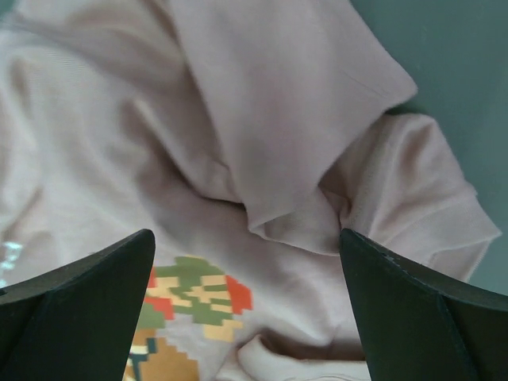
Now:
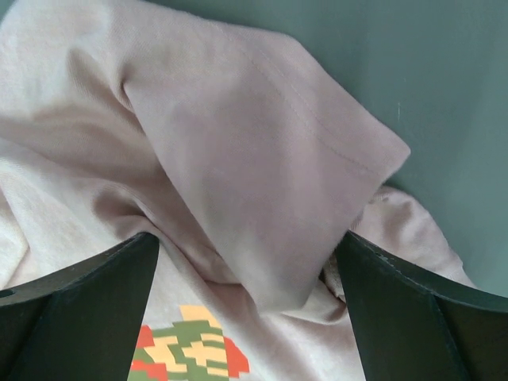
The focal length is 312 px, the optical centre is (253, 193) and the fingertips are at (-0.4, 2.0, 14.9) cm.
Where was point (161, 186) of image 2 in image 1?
[183, 99]
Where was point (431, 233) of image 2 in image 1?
[447, 160]
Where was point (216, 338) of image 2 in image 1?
[219, 282]
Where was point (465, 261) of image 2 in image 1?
[480, 192]
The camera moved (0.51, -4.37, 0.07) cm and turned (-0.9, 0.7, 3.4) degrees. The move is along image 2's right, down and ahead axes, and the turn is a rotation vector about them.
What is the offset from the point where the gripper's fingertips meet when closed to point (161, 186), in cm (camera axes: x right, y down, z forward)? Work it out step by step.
In image 1: (183, 99)
Lens distortion: small
Without the rotation = (183, 99) rotated by (0.9, -0.7, -3.4) degrees = (173, 98)
Parallax in y = 98 - 186 = -88 px
Pixels from centre = 98 - 193 = -95 px
Depth = (focal length * move down - pixels from centre * move ahead) / parallax = (312 * (-4.37) - (-95) * 0.07) / (-88) = (-1363.44 - (-6.65)) / (-88) = -1356.79 / (-88) = 15.4 cm
Right of the camera = (x - centre x) * depth / focal length = (161 - 253) * 15.4 / 312 = -4.5 cm
Down from the camera = (y - centre y) * depth / focal length = (186 - 193) * 15.4 / 312 = -0.3 cm
From the fingertips = (right, down, depth) - fingertips = (-4.5, -0.3, 15.4) - (-0.4, 2.0, 14.9) = (-4.1, -2.3, 0.5) cm
Between the fingers? no
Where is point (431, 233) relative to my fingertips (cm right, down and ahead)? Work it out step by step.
In image 1: (447, 160)
Lens distortion: small
Without the rotation = (447, 160) rotated by (0.9, -0.7, -3.4) degrees = (440, 144)
Parallax in y = 144 - 233 = -89 px
Pixels from centre = 144 - 193 = -49 px
Depth = (focal length * move down - pixels from centre * move ahead) / parallax = (312 * (-4.37) - (-49) * 0.07) / (-89) = (-1363.44 - (-3.43)) / (-89) = -1360.01 / (-89) = 15.3 cm
Right of the camera = (x - centre x) * depth / focal length = (431 - 253) * 15.3 / 312 = 8.7 cm
Down from the camera = (y - centre y) * depth / focal length = (233 - 193) * 15.3 / 312 = 2.0 cm
From the fingertips = (right, down, depth) - fingertips = (8.7, 2.0, 15.3) - (-0.4, 2.0, 14.9) = (9.1, 0.0, 0.4) cm
Between the fingers? no
